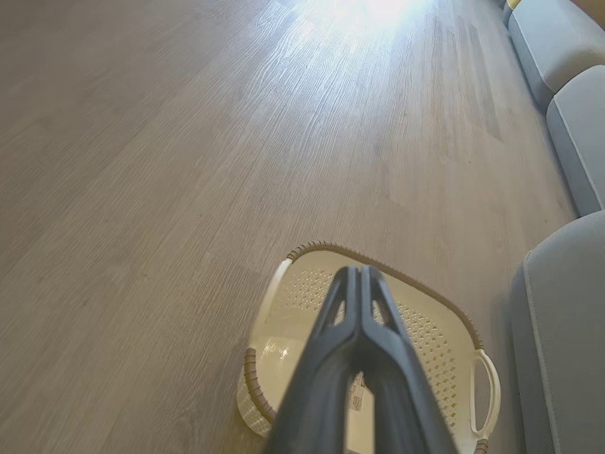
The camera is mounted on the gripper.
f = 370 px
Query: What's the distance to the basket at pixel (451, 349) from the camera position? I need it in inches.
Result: 19.8
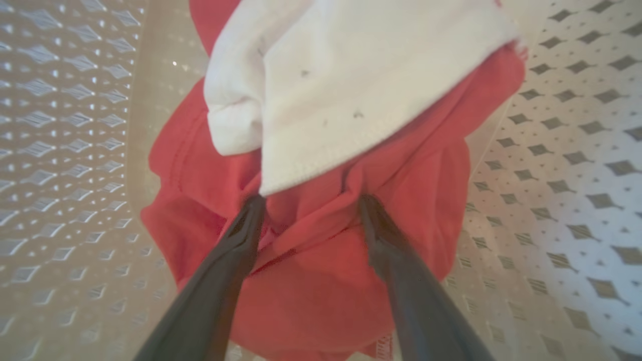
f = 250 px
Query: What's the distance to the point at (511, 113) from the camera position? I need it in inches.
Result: 4.9
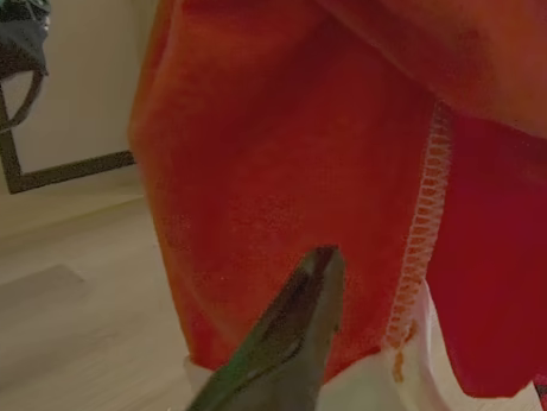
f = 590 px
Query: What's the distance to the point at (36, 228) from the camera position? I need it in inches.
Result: 54.5
